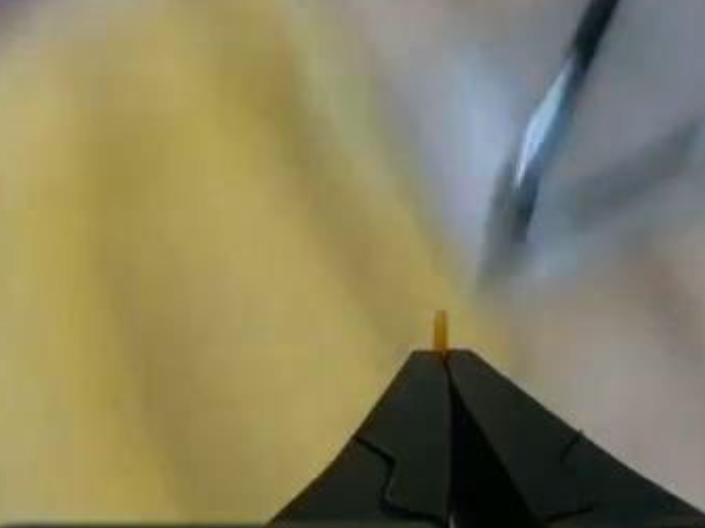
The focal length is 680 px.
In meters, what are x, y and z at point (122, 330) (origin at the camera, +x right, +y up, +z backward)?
(-0.104, -0.030, -0.312)

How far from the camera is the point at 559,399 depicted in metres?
0.270

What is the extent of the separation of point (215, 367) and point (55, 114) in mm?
160

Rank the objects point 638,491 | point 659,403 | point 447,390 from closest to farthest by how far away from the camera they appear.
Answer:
point 638,491 < point 447,390 < point 659,403

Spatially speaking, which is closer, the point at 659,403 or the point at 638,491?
the point at 638,491

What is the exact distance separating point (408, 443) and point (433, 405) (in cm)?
1.2

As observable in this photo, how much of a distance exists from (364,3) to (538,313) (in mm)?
176

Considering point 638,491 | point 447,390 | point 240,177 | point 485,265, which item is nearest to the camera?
point 638,491

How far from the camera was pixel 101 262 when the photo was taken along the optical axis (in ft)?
1.061

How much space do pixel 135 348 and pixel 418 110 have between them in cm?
16.9

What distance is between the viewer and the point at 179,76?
344 mm

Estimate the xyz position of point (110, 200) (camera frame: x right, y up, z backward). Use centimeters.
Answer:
(-11.6, 3.1, -33.2)

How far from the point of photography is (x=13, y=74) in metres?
0.362

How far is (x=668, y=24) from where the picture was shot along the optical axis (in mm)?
306

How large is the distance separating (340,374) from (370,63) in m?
0.149

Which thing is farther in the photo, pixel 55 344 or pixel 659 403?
pixel 55 344

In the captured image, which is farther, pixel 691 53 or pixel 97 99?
pixel 97 99

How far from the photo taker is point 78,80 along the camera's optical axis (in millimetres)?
354

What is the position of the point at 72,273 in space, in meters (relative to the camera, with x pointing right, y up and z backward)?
(-0.131, -0.004, -0.324)

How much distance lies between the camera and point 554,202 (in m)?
0.292

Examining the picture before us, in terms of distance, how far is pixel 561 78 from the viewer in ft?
1.009

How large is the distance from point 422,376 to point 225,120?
0.262m

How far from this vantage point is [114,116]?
34.4 cm
